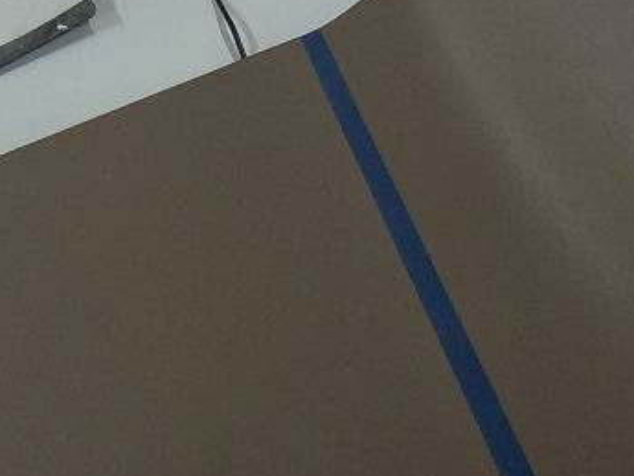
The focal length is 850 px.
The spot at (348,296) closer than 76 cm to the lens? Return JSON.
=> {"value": true}
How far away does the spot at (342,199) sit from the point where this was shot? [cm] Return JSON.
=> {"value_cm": 34.8}
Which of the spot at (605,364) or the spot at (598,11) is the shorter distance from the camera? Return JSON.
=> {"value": "spot at (605,364)"}
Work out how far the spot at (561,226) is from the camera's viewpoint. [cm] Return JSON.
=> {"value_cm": 32.3}
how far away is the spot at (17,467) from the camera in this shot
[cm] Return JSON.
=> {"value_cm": 32.2}
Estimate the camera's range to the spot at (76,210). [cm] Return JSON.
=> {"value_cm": 37.2}
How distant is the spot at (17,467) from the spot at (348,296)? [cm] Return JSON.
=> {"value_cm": 13.9}
